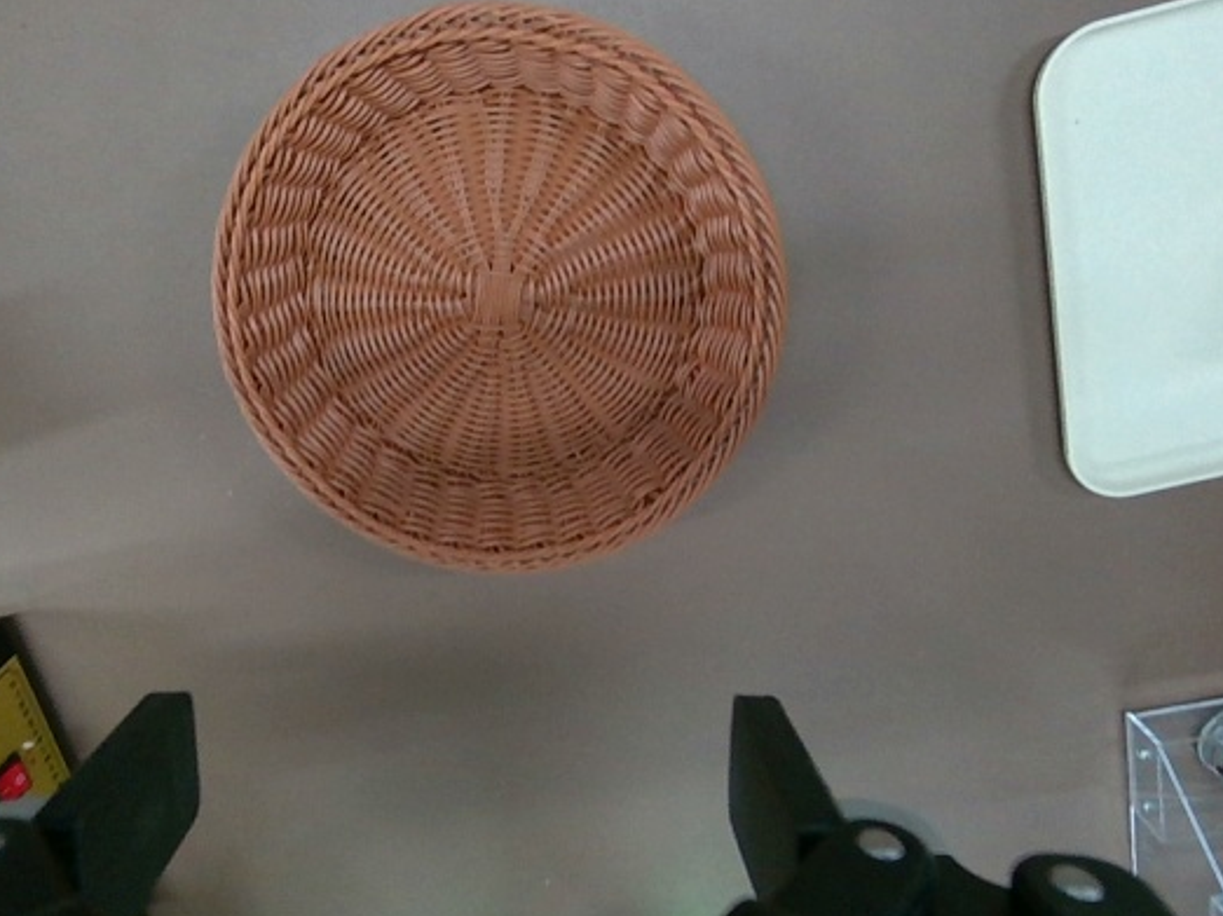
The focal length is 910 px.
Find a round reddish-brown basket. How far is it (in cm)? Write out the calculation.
Pixel: (502, 275)
Edges: (268, 120), (733, 453)
Size in pixels = √((733 − 268)² + (453 − 120)²) = 572 px
Actual size ≈ 28.7 cm
Distance from the camera = focal length × actual size ÷ size in pixels = 910 × 28.7 ÷ 572 = 45.7 cm
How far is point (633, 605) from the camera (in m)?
0.574
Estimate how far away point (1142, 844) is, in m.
0.612
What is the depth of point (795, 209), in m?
0.496
